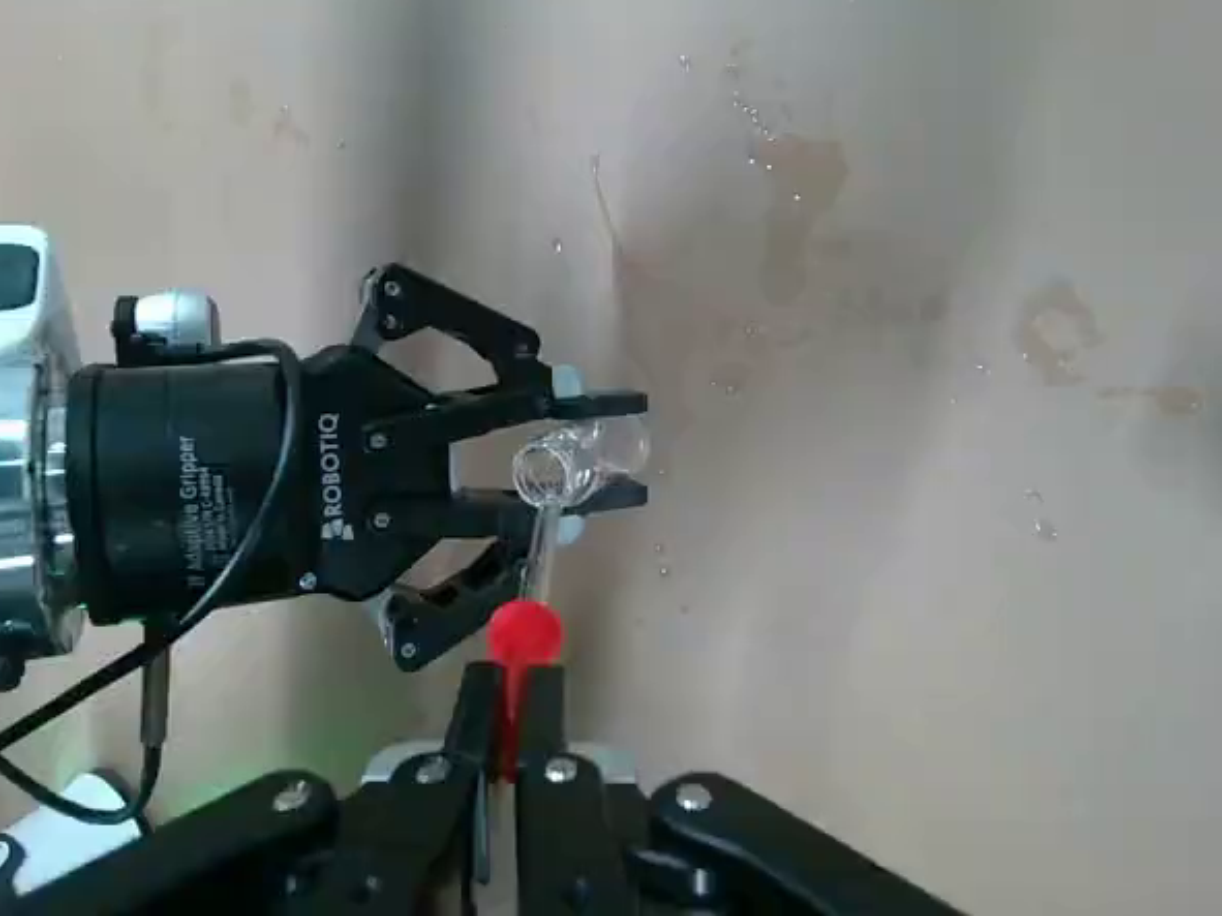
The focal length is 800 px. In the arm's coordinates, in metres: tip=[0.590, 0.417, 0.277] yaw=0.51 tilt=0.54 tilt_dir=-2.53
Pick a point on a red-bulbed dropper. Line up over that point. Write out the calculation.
Red-bulbed dropper: pixel (526, 629)
Where the gripper would land: (838, 450)
Offset right in the picture ≈ -0.006 m
Offset up in the picture ≈ 0.009 m (measured parallel to the ground, though from here the point appears below the landing spot)
Picture right, in the arm's axes = (cos(yaw), sin(yaw)) = (cos(0.51), sin(0.51)) = (0.873, 0.488)
Picture up, in the arm's axes = (-sin(yaw), cos(yaw)) = (-0.488, 0.873)
Move = offset right × picture right + offset up × picture up = -0.006 × (0.873, 0.488) + 0.009 × (-0.488, 0.873) = (-0.010, 0.005) m
Target = tip + move = (0.590, 0.417) + (-0.010, 0.005) = (0.580, 0.422) m
Length of the move = √((-0.010)² + 0.005²) = 0.011 m
Already lined up (within 0.02 m)? 0.011 < 0.02, so yes
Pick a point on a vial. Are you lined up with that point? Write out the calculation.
Vial: pixel (551, 472)
Where the gripper would land: (838, 450)
Offset right in the picture ≈ -0.054 m
Offset up in the picture ≈ 0.020 m (measured parallel to the ground, though from here the point appears below the landing spot)
Picture right, in the arm's axes = (cos(yaw), sin(yaw)) = (cos(0.51), sin(0.51)) = (0.873, 0.488)
Picture up, in the arm's axes = (-sin(yaw), cos(yaw)) = (-0.488, 0.873)
Move = offset right × picture right + offset up × picture up = -0.054 × (0.873, 0.488) + 0.020 × (-0.488, 0.873) = (-0.057, -0.009) m
Target = tip + move = (0.590, 0.417) + (-0.057, -0.009) = (0.533, 0.408) m
Length of the move = √((-0.057)² + (-0.009)²) = 0.058 m
Lined up (within 0.02 m)? 0.058 ≥ 0.02, so no
